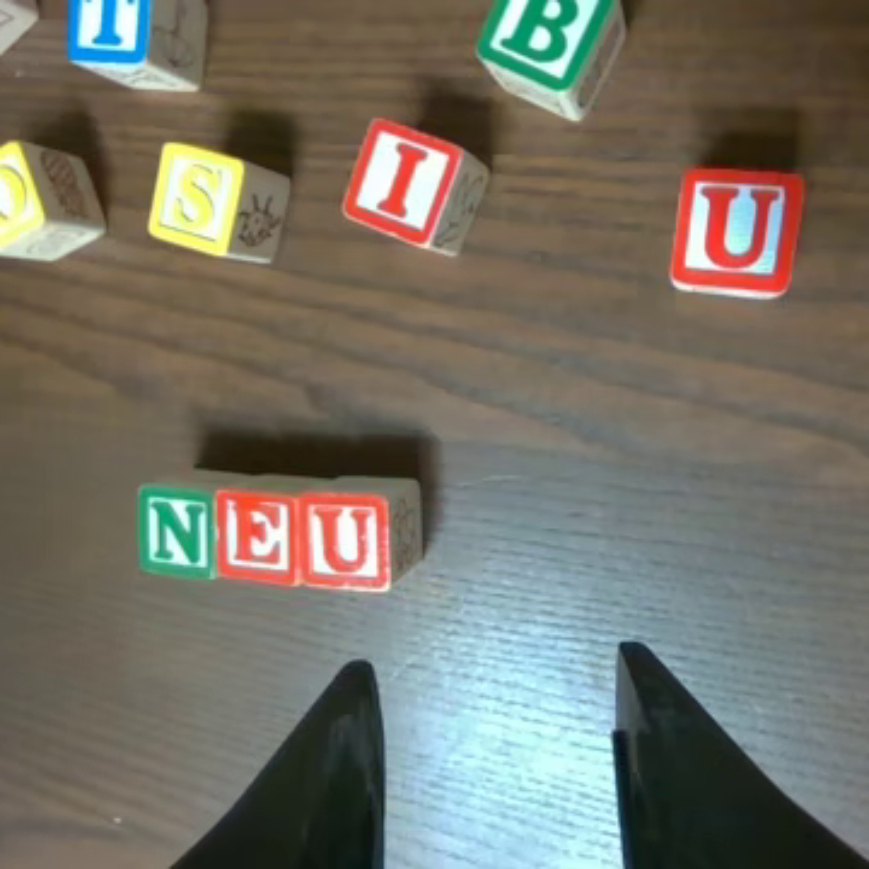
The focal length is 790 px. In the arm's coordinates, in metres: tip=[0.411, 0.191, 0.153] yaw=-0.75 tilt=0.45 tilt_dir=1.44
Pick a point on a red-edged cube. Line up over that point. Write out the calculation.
Red-edged cube: at (742, 206)
Spot straight below the gripper: (615, 511)
Gap right in the image ≈ 0.034 m
Gap up in the image ≈ 0.087 m
Image right, in the arm's axes = (cos(yaw), sin(yaw)) = (cos(-0.75), sin(-0.75)) = (0.732, -0.682)
Image up, in the arm's axes = (-sin(yaw), cos(yaw)) = (0.682, 0.732)
Move = gap right · image right + gap up · image up = 0.034 · (0.732, -0.682) + 0.087 · (0.682, 0.732) = (0.084, 0.040) m
Target = tip + move = (0.411, 0.191) + (0.084, 0.040) = (0.495, 0.231) m
Length of the move = √(0.084² + 0.040²) = 0.093 m
Already lined up (within 0.02 m)? 0.093 ≥ 0.02, so no
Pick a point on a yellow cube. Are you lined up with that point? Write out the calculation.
Yellow cube: at (223, 201)
Spot straight below the gripper: (615, 511)
Gap right in the image ≈ -0.118 m
Gap up in the image ≈ 0.096 m
Image right, in the arm's axes = (cos(yaw), sin(yaw)) = (cos(-0.75), sin(-0.75)) = (0.732, -0.682)
Image up, in the arm's axes = (-sin(yaw), cos(yaw)) = (0.682, 0.732)
Move = gap right · image right + gap up · image up = -0.118 · (0.732, -0.682) + 0.096 · (0.682, 0.732) = (-0.021, 0.151) m
Target = tip + move = (0.411, 0.191) + (-0.021, 0.151) = (0.390, 0.342) m
Length of the move = √((-0.021)² + 0.151²) = 0.152 m
Lined up (within 0.02 m)? 0.152 ≥ 0.02, so no
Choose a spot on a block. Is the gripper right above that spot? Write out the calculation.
Block: at (421, 182)
Spot straight below the gripper: (615, 511)
Gap right in the image ≈ -0.053 m
Gap up in the image ≈ 0.098 m
Image right, in the arm's axes = (cos(yaw), sin(yaw)) = (cos(-0.75), sin(-0.75)) = (0.732, -0.682)
Image up, in the arm's axes = (-sin(yaw), cos(yaw)) = (0.682, 0.732)
Move = gap right · image right + gap up · image up = -0.053 · (0.732, -0.682) + 0.098 · (0.682, 0.732) = (0.028, 0.108) m
Target = tip + move = (0.411, 0.191) + (0.028, 0.108) = (0.439, 0.299) m
Length of the move = √(0.028² + 0.108²) = 0.112 m
Lined up (within 0.02 m)? 0.112 ≥ 0.02, so no
